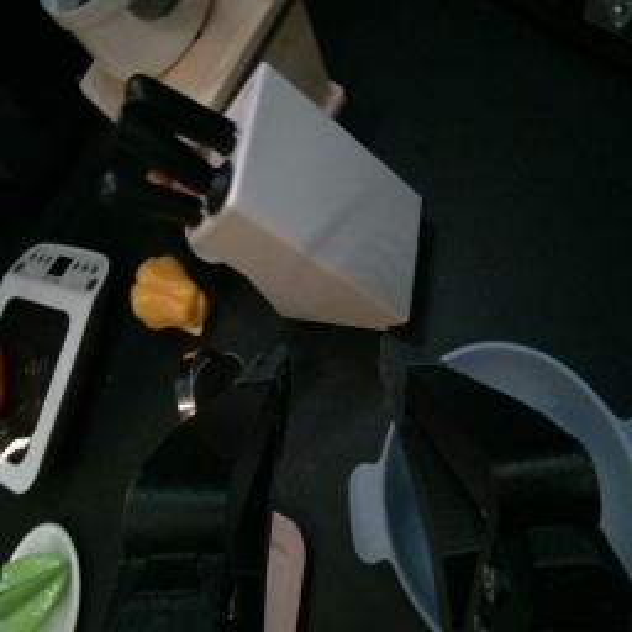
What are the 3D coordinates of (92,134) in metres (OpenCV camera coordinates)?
(-0.300, -0.178, 0.510)

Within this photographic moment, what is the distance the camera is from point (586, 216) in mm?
248

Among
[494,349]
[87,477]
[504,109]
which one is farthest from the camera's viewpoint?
[87,477]

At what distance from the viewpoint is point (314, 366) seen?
29.3 centimetres

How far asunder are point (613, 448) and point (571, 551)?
144 mm

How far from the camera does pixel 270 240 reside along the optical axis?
0.687 ft

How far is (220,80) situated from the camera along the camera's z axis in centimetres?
25.3

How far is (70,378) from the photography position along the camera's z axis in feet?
1.132

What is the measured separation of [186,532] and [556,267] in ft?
0.836

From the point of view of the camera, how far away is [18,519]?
1.191 feet

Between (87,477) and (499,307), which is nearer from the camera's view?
(499,307)

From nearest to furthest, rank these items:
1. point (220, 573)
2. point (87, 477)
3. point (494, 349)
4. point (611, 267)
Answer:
1. point (220, 573)
2. point (494, 349)
3. point (611, 267)
4. point (87, 477)

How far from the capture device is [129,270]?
0.403m

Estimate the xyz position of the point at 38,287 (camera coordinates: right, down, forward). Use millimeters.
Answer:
(-287, -20, 393)

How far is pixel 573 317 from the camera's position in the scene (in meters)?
0.235

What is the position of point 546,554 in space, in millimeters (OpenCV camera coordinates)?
(41, 33, 69)

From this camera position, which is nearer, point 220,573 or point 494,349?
point 220,573

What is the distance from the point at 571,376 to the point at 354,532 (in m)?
0.123

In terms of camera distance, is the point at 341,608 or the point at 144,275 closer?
the point at 341,608

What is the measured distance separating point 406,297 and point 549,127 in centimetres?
14.4

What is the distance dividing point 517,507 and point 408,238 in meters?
0.201

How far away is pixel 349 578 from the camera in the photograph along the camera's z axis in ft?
0.793

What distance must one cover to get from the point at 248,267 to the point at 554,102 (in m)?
0.237
